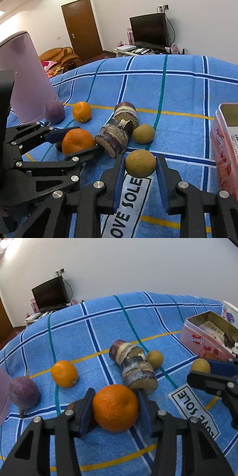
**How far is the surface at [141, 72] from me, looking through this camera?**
25.7cm

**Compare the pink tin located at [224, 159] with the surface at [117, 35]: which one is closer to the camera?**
the pink tin located at [224, 159]

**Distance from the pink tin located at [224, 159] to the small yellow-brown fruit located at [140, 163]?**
8.7cm

